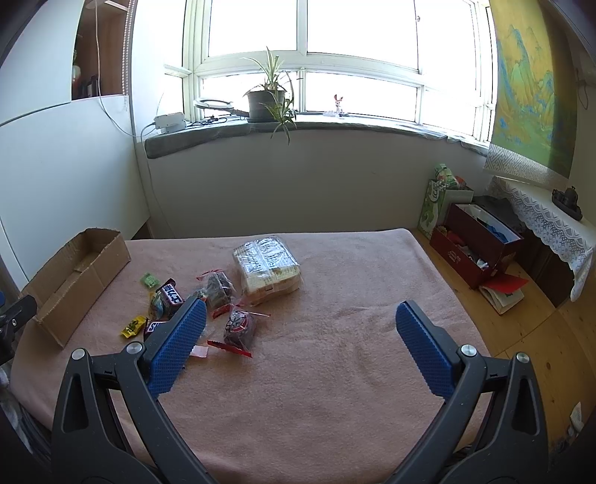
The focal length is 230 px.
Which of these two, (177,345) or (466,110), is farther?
(466,110)

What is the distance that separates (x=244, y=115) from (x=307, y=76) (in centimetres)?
59.4

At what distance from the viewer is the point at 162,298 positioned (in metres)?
0.281

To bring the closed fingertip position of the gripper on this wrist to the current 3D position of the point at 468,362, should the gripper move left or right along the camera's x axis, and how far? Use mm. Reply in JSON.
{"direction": "right", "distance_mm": 57}

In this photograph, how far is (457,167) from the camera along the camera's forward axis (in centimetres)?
81.8

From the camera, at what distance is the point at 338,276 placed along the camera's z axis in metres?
0.355

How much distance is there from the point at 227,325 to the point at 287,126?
26.10 inches

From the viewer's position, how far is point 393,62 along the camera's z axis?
1.201 metres

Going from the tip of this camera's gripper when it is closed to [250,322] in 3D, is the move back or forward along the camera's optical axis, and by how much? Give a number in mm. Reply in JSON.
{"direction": "forward", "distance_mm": 122}

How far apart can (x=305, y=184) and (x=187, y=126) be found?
57.4 cm

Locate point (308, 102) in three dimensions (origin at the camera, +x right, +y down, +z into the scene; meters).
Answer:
(0.059, -0.872, 1.324)

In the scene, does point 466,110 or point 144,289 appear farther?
point 466,110

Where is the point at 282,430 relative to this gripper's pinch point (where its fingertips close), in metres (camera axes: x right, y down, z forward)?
(-0.017, 0.149, 0.029)

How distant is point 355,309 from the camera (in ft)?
0.964

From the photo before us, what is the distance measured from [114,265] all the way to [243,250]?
26.7 centimetres

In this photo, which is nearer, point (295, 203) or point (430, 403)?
point (430, 403)

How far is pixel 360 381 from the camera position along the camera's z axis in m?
0.204

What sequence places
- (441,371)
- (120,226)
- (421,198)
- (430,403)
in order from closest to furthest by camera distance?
(441,371) < (430,403) < (120,226) < (421,198)

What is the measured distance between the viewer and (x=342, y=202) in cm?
86.6

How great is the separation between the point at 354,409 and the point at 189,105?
5.354 ft

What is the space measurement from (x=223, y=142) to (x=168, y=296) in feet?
1.951

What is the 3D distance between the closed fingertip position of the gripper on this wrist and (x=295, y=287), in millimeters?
201

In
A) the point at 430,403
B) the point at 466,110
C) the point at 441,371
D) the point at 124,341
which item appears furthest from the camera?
the point at 466,110

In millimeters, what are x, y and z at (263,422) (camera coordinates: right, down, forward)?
(-34, 181, 165)

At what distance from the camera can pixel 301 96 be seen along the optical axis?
4.246 ft

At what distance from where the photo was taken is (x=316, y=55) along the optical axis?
1.139 meters

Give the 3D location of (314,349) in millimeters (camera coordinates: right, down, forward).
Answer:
(18, 132, 243)
